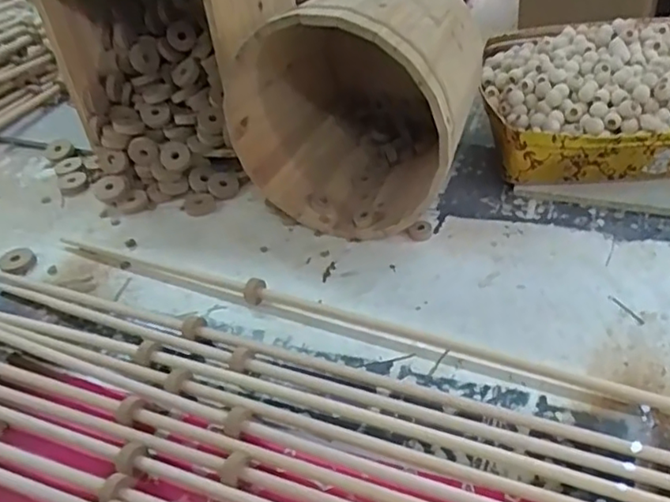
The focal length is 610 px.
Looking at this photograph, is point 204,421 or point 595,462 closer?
point 595,462

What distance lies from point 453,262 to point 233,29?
397mm

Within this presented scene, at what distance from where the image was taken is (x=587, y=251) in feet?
1.947

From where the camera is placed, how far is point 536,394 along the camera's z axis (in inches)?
18.93

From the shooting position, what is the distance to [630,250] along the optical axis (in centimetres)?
59.0

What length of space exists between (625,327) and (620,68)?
32.3 centimetres

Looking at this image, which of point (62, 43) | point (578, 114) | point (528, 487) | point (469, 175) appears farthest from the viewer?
point (62, 43)

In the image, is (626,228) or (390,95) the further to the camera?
(390,95)

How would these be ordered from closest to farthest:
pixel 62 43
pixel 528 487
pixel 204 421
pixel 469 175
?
pixel 528 487 < pixel 204 421 < pixel 469 175 < pixel 62 43

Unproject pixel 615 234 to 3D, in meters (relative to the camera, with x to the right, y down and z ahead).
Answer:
(0.291, -0.017, 0.607)

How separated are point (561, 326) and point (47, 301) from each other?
1.648 feet

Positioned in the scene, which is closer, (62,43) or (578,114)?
(578,114)

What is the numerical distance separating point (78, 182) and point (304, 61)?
34.2 cm

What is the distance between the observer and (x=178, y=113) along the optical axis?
77.8cm

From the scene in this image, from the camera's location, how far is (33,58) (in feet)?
3.302

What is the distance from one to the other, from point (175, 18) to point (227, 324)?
402 millimetres

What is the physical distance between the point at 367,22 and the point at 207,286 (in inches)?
11.78

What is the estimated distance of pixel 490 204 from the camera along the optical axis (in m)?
0.672

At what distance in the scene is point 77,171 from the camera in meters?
0.826

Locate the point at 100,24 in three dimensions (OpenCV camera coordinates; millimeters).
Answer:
(-287, -280, 813)

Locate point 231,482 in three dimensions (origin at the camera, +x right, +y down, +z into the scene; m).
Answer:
(-0.074, 0.170, 0.448)

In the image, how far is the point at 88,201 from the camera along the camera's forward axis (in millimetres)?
788

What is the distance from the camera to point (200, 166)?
76.4 centimetres
